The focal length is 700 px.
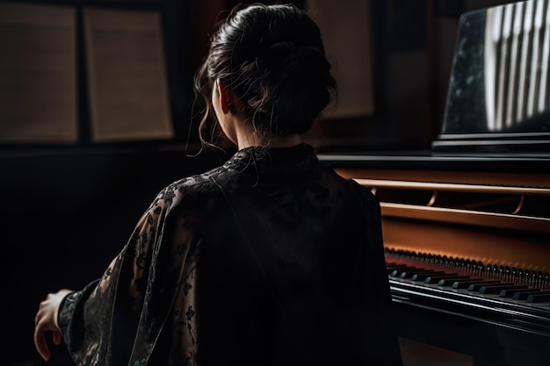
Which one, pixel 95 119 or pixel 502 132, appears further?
pixel 95 119

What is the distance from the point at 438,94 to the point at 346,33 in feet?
1.56

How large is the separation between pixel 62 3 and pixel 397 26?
4.32ft

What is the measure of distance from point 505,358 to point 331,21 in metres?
1.81

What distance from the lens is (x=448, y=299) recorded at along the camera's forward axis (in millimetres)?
1566

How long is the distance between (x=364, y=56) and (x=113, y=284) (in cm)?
179

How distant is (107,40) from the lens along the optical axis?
2.77 m

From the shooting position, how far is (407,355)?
2.49 meters

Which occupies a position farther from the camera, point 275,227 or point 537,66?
point 537,66

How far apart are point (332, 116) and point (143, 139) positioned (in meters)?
0.79

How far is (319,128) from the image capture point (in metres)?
2.91

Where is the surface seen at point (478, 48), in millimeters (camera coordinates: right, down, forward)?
(581, -384, 1993)

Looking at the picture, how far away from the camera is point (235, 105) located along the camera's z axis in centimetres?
138

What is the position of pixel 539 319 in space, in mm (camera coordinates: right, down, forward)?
(521, 270, 1375)

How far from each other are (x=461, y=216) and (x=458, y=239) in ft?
0.33

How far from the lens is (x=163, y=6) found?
291 centimetres

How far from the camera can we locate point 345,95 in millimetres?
2951

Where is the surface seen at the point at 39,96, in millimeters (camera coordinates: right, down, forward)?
(-890, -325, 2629)

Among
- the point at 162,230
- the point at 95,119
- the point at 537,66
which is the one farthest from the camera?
the point at 95,119

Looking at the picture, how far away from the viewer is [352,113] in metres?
2.93

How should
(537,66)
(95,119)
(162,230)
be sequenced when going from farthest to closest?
(95,119)
(537,66)
(162,230)

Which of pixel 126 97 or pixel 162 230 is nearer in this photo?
pixel 162 230

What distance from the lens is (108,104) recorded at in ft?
9.07
